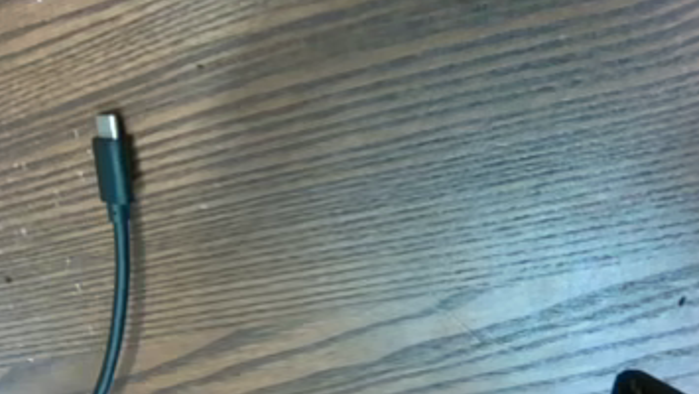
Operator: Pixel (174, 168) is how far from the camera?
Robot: 19.0cm
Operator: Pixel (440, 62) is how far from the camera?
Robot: 16.2cm
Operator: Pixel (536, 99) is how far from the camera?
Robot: 16.2cm
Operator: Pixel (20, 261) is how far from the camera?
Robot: 22.0cm
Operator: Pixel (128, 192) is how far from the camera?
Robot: 18.9cm
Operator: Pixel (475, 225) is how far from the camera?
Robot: 18.2cm
